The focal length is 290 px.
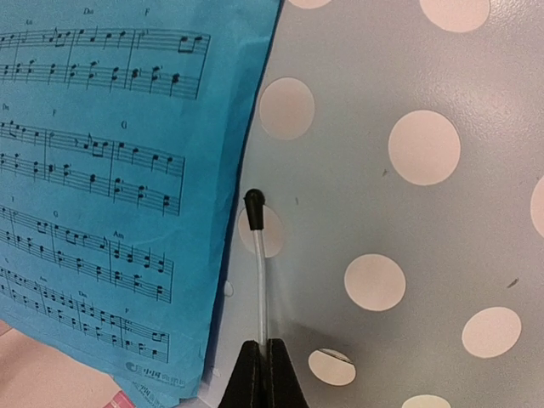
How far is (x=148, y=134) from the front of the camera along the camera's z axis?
93 millimetres

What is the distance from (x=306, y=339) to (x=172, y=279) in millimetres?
57

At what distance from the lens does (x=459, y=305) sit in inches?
2.56

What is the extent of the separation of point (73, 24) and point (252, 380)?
13.8cm

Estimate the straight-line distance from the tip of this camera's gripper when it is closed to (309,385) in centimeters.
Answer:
3.1

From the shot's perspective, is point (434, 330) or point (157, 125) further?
point (157, 125)

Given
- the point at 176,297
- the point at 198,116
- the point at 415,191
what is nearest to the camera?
the point at 415,191

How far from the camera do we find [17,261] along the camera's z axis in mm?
114

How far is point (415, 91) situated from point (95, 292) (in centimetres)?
14.4

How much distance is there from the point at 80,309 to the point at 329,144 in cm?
13.6

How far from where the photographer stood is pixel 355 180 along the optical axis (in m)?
0.076

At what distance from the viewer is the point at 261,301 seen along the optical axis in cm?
9.9

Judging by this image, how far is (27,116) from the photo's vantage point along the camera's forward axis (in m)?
0.092

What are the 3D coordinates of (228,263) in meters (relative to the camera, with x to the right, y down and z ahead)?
(-0.014, 0.023, 0.109)

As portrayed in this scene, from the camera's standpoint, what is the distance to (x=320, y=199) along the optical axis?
8.3 centimetres

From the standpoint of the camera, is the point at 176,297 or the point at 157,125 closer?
the point at 157,125

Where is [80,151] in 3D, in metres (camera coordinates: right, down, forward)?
(-0.072, -0.020, 0.096)

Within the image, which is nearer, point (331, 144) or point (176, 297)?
point (331, 144)

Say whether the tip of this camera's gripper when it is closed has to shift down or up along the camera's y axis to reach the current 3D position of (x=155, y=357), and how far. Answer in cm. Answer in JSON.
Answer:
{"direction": "down", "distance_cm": 2.5}

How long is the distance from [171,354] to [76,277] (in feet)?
0.189

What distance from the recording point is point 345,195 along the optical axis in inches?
3.10

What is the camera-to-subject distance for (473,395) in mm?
64

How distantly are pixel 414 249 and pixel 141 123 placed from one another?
94mm

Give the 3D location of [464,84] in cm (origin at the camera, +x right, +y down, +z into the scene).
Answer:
(4.8, -2.9, 5.5)

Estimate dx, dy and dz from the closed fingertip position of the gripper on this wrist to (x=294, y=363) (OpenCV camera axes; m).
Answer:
(0.012, 0.011, 0.011)

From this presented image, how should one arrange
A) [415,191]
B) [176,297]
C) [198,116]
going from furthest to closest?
1. [176,297]
2. [198,116]
3. [415,191]

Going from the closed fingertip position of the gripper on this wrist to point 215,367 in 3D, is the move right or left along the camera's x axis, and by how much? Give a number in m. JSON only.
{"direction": "left", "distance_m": 0.024}
